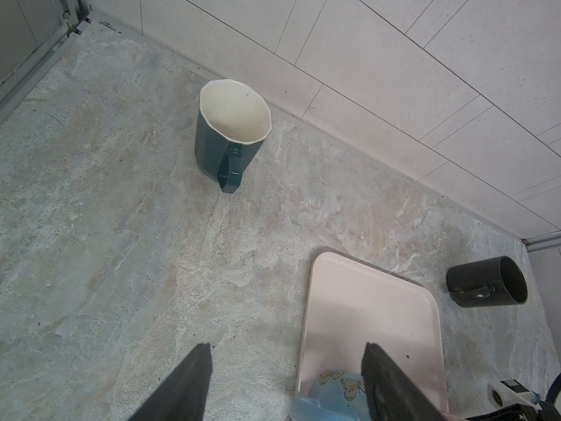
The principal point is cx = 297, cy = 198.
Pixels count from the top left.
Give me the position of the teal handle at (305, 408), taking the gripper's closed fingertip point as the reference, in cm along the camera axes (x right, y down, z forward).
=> (2.0, 13.6, 16.0)
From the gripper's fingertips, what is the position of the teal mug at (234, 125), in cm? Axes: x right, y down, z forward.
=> (-7.4, -16.8, 24.9)
